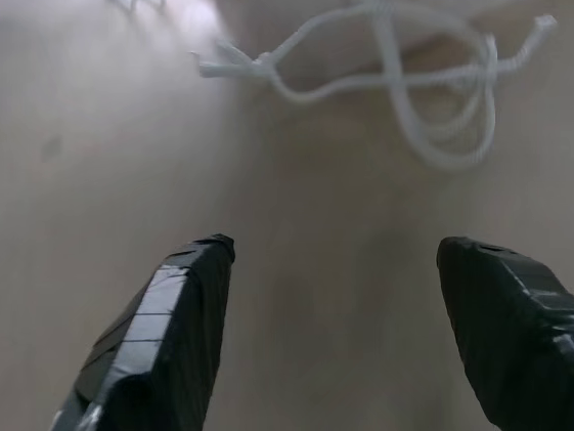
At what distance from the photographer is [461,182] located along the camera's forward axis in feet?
0.435

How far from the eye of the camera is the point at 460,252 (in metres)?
0.086

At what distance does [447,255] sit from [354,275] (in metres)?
0.029

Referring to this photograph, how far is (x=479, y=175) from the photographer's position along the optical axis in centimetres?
13.3

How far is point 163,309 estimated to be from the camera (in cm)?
6.5

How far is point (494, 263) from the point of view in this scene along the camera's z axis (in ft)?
0.237

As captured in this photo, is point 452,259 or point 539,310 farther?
point 452,259

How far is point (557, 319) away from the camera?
0.200 ft

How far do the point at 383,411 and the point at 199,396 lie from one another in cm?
3.7

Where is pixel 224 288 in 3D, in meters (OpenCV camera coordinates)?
(-0.014, 0.016, 0.089)

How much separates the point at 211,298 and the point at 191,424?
0.022 metres

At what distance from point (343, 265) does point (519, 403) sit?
5.8 centimetres

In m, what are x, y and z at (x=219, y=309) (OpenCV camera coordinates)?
(-0.014, 0.020, 0.085)

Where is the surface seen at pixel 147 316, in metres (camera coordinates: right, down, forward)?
(-0.022, 0.016, 0.064)

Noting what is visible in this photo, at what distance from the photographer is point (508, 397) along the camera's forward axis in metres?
0.068

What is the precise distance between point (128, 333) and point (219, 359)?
0.026 metres

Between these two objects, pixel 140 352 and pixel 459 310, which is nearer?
pixel 140 352

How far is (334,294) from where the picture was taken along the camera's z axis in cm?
10.8

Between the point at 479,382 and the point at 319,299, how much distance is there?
43mm

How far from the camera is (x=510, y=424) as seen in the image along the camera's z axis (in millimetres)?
67
